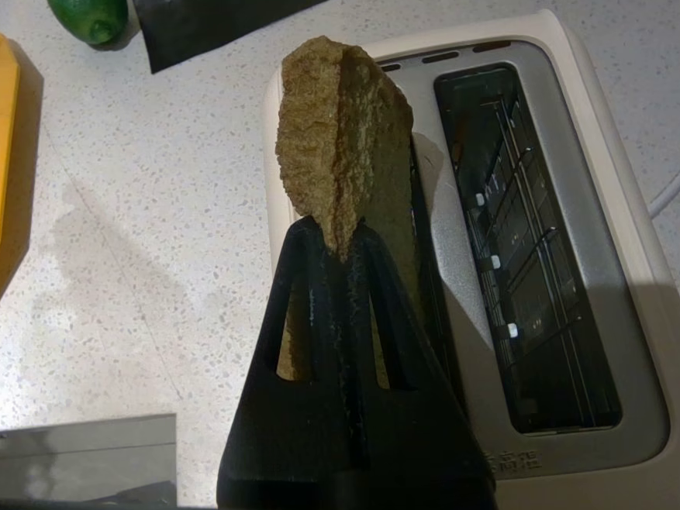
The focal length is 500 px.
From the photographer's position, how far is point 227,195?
0.38m

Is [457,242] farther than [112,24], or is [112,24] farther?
[112,24]

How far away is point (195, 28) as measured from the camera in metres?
0.45

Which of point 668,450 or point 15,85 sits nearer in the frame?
point 668,450

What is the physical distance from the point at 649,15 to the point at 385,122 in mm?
370

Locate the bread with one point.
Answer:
(340, 141)

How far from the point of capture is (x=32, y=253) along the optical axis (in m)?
0.38

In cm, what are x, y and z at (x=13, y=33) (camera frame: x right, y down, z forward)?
(-32.7, -22.3, 46.9)

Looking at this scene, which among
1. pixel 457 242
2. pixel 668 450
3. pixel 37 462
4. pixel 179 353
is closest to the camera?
pixel 668 450

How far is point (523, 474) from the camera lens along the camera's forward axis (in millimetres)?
151

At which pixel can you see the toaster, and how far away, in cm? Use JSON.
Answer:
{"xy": [560, 234], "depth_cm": 18.0}

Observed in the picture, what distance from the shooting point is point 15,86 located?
1.335 ft

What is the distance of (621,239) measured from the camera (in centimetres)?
17.0

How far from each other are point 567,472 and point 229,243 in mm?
273

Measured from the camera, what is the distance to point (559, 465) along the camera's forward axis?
0.496 ft

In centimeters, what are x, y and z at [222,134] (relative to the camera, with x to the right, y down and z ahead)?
(-9.7, -9.9, 40.4)

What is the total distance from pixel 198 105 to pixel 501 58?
11.22 inches

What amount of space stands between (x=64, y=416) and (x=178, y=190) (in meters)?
0.19

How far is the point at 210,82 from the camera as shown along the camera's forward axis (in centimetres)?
42.4
